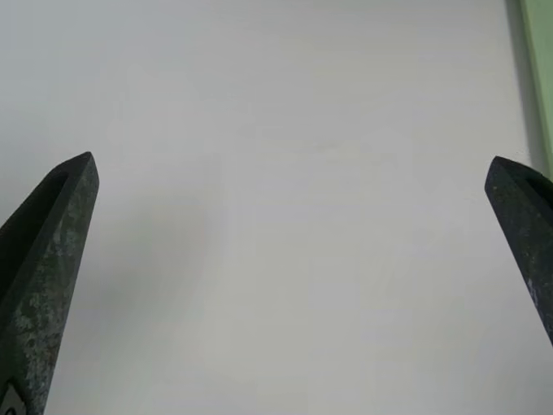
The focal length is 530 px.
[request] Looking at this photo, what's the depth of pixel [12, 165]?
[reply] About 36.8 centimeters
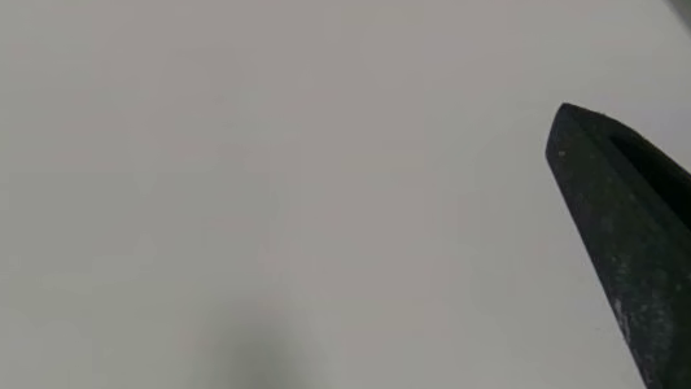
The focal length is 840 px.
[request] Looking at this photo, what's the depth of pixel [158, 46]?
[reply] About 26.8 centimeters
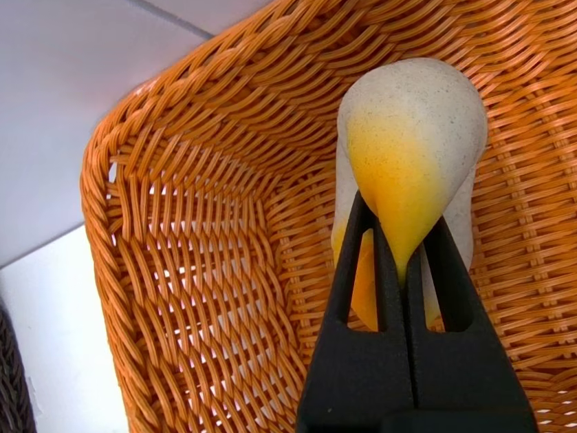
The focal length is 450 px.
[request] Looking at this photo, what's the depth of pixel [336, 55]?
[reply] About 16.0 centimeters
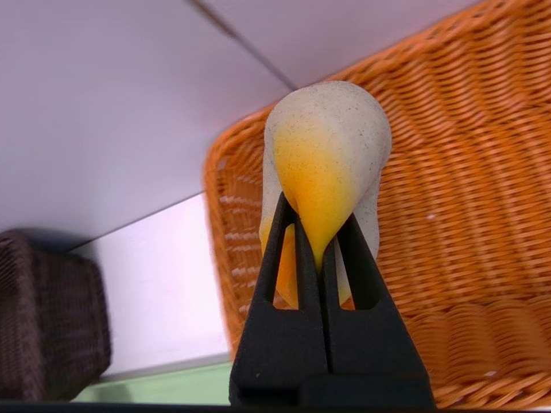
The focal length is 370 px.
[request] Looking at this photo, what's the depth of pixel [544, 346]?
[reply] About 18.1 centimeters
